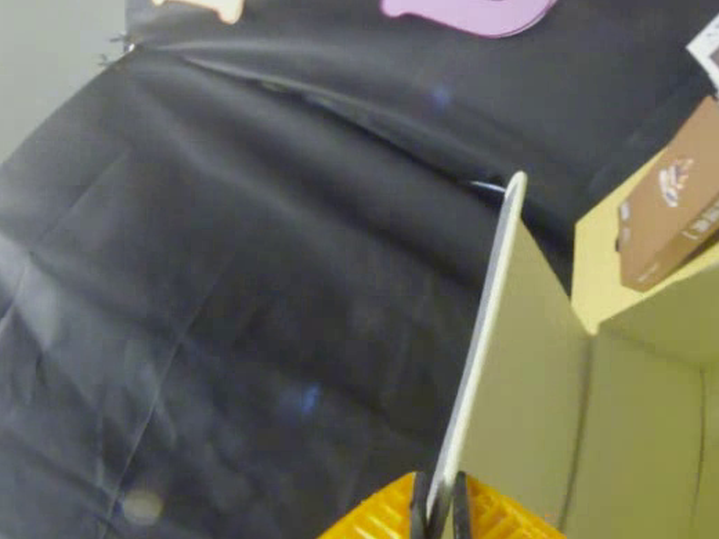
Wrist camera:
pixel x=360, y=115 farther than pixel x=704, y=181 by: 60.2 cm
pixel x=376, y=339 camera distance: 82.6 cm
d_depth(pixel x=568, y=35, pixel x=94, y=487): 15.0 cm
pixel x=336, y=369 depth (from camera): 77.6 cm
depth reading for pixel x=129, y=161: 86.0 cm
